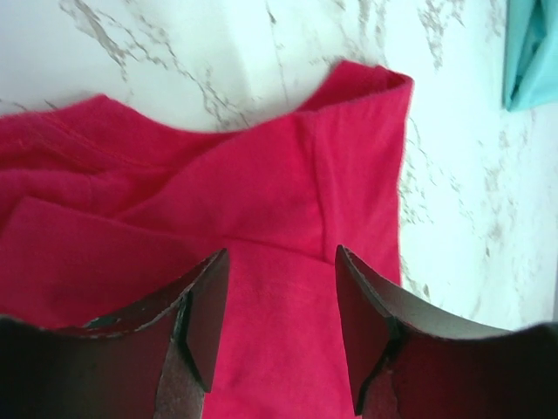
Tell me which of the spot at pixel x=169, y=251 and the spot at pixel x=509, y=81 sits nearer to the lens.
a) the spot at pixel x=509, y=81 b) the spot at pixel x=169, y=251
b
Tell me which of the spot at pixel x=387, y=25 and the spot at pixel x=266, y=389 sits nearer to the lens.
a) the spot at pixel x=387, y=25 b) the spot at pixel x=266, y=389
b
Tell me which of the spot at pixel x=105, y=324 and the spot at pixel x=21, y=87 sits nearer to the lens.
a) the spot at pixel x=21, y=87 b) the spot at pixel x=105, y=324
b
